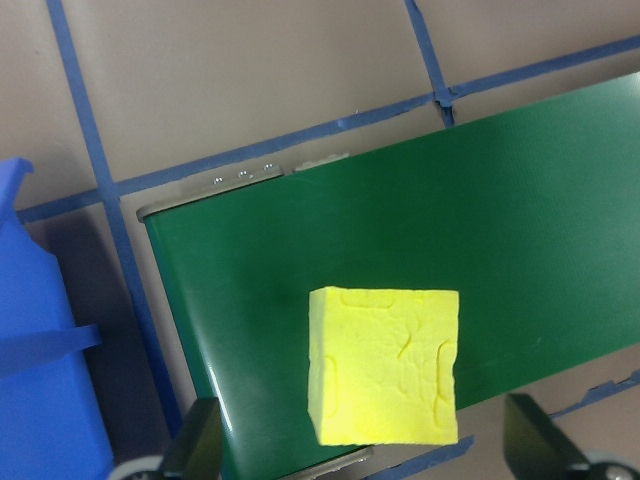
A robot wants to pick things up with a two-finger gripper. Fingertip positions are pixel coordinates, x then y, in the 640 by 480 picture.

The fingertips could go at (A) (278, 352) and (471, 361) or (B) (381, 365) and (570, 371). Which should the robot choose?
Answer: A

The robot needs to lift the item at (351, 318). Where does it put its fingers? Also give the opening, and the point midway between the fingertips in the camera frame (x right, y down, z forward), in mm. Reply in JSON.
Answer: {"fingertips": [[291, 351], [460, 357]], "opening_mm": 74, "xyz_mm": [23, 49, 200]}

